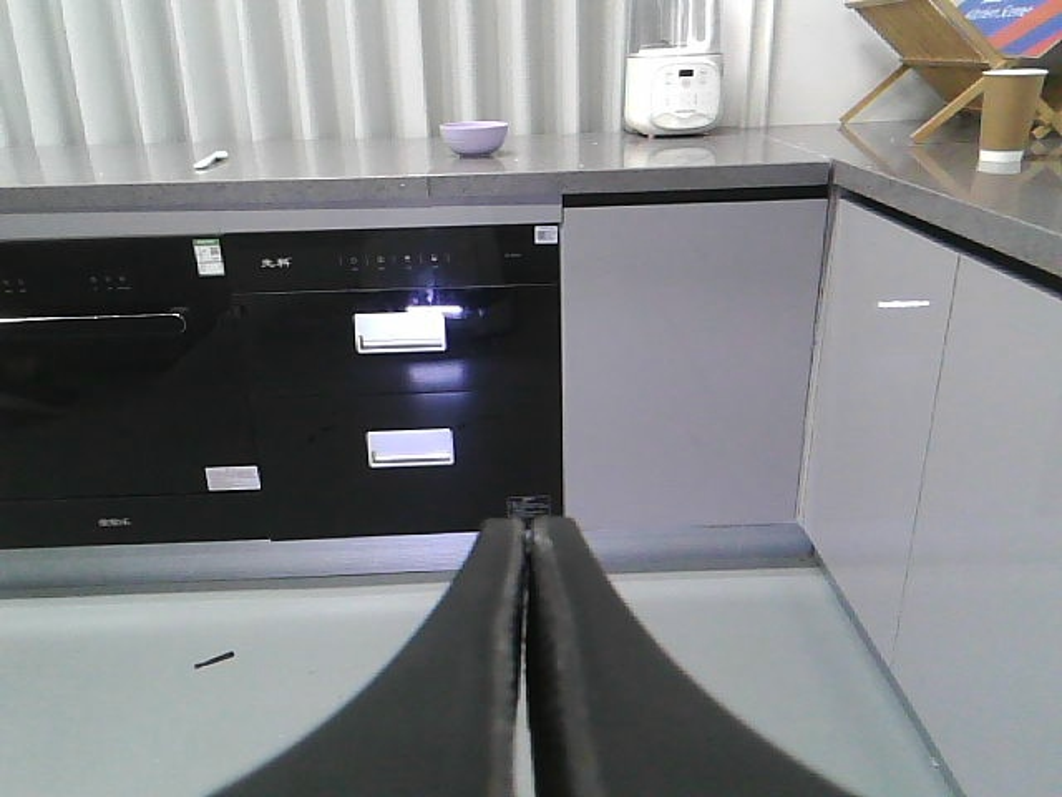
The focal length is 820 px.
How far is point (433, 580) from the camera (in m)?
1.701
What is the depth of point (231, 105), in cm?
192.2
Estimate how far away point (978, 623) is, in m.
0.979
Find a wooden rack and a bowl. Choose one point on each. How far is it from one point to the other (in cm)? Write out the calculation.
Wooden rack: pixel (930, 57), depth ≈ 170.2 cm
Bowl: pixel (477, 136), depth ≈ 157.9 cm
Difference across the image ≈ 94.0 cm
Depth difference = 170.2 - 157.9 = 12.3 cm
Total distance = √(difference across the image² + depth difference²) = √(94.0² + 12.3²) = 94.8 cm
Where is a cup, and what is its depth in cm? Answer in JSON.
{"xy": [1013, 113], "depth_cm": 122.4}
